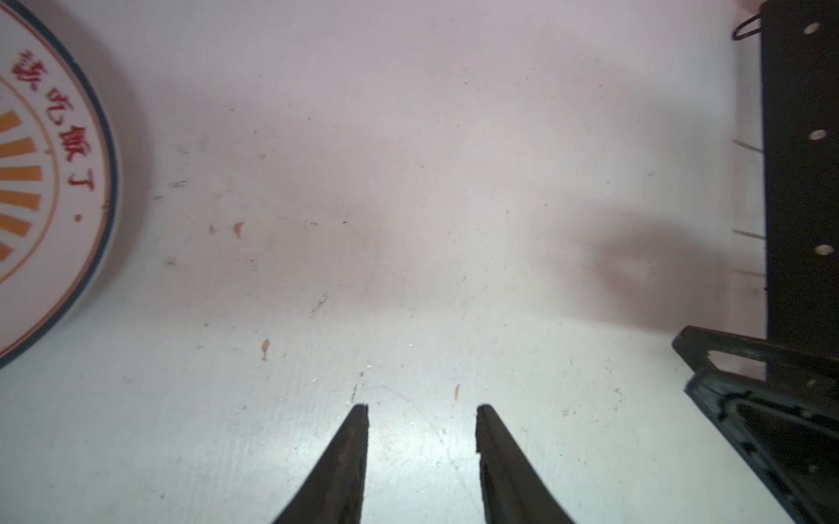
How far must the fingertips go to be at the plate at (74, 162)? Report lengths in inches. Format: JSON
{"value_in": 7.4}
